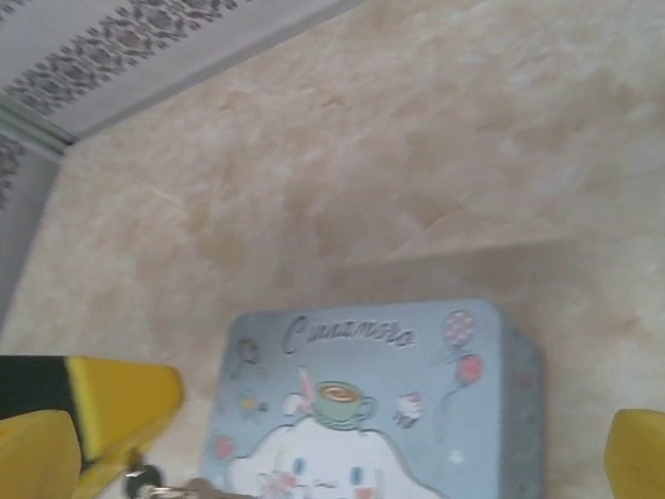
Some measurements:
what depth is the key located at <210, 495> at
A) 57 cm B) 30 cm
B
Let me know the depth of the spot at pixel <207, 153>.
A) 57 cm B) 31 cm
A
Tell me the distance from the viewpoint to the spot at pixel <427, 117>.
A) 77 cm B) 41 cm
B
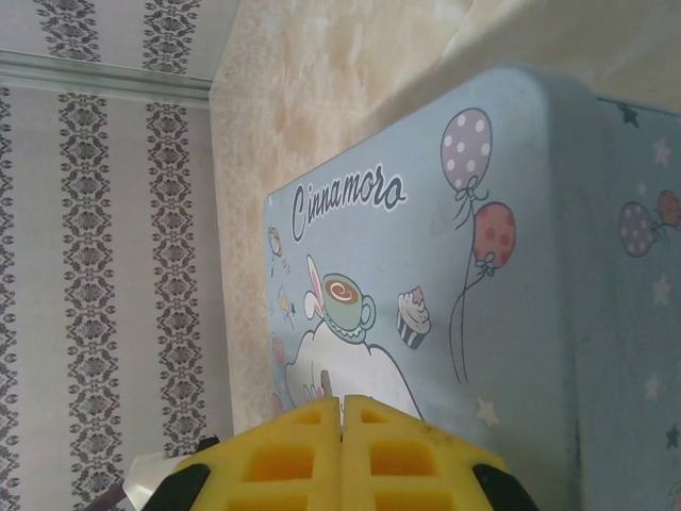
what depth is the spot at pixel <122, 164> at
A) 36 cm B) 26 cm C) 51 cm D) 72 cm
D
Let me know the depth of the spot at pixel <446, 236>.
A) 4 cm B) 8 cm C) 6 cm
B
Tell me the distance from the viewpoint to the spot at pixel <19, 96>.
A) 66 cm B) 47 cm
A
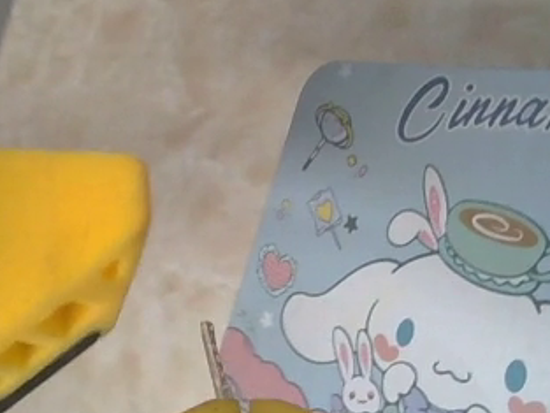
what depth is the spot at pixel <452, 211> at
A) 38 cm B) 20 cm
B
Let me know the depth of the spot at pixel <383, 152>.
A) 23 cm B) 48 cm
A
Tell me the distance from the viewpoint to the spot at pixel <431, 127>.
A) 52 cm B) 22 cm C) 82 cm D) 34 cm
B
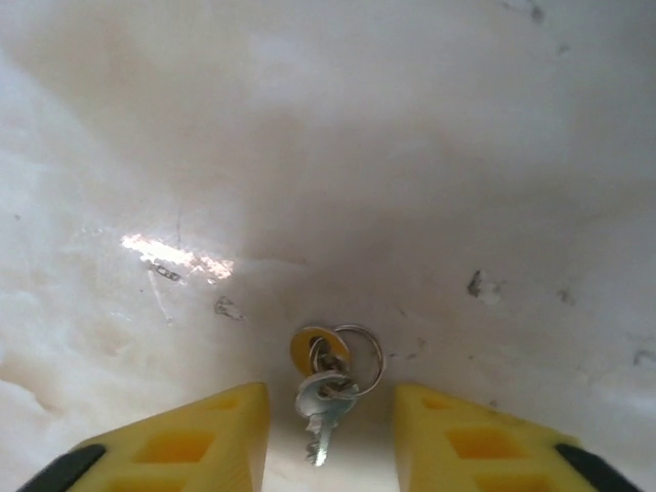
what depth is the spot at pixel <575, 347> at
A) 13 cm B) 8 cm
B
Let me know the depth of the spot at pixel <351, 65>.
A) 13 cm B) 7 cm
B
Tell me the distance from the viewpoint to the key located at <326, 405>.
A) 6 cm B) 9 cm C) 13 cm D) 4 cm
B
